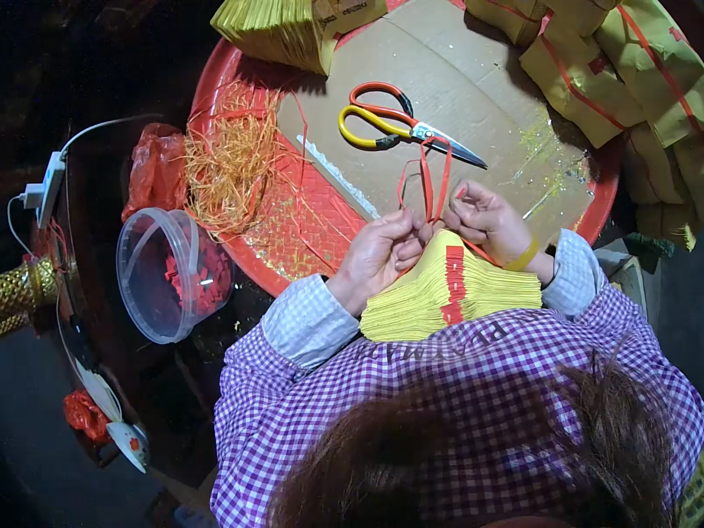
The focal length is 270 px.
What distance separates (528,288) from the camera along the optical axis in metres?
0.23

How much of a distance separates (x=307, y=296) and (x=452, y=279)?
0.531ft

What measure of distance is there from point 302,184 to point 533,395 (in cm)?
39.5

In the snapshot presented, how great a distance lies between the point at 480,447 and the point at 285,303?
0.862 ft

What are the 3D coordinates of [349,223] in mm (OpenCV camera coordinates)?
(-5, -60, 397)

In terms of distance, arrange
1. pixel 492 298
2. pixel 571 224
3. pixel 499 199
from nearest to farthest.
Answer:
pixel 492 298 < pixel 499 199 < pixel 571 224

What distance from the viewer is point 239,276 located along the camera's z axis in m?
0.46

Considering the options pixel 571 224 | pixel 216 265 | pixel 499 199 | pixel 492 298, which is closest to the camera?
pixel 492 298

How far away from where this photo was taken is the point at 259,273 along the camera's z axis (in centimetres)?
44.4

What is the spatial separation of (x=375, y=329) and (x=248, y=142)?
0.35m

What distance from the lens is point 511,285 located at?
0.751 feet

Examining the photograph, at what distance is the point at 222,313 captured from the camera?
0.49m

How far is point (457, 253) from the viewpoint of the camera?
243mm

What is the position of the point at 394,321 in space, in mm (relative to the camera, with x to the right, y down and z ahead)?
(42, 57, 265)

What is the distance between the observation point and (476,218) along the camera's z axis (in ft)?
0.88

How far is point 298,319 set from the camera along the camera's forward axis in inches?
12.08

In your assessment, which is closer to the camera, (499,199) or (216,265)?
(499,199)

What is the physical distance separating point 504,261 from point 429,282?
96 millimetres

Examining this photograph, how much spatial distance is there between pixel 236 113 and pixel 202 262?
28.9cm

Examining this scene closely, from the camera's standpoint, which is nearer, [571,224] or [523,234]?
[523,234]

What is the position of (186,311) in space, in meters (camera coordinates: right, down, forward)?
(-0.240, 0.068, 0.334)

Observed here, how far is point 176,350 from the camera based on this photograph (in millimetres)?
499
